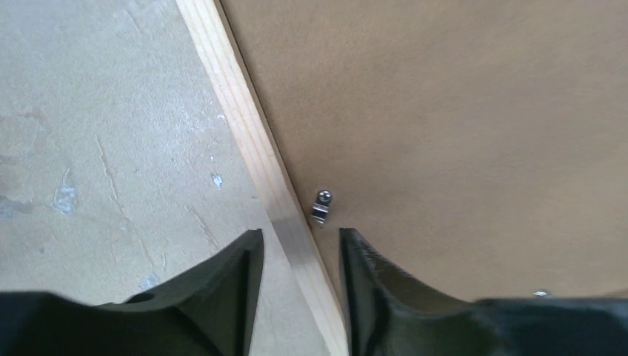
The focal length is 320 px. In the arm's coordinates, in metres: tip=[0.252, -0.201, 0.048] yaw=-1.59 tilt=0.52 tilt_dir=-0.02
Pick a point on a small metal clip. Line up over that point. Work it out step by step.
Small metal clip: pixel (323, 196)
Where the gripper would land: (303, 217)
Offset right in the image ≈ 0.011 m
Offset up in the image ≈ 0.011 m
Image right, in the arm's axes = (cos(yaw), sin(yaw)) = (cos(-1.59), sin(-1.59)) = (-0.019, -1.000)
Image up, in the arm's axes = (-sin(yaw), cos(yaw)) = (1.000, -0.019)
Move = offset right × image right + offset up × image up = 0.011 × (-0.019, -1.000) + 0.011 × (1.000, -0.019) = (0.011, -0.011) m
New position = tip + move = (0.252, -0.201) + (0.011, -0.011) = (0.263, -0.212) m
Length of the move = √(0.011² + (-0.011)²) = 0.016 m
Lined up to begin with (within 0.02 m)? 0.016 < 0.02, so yes
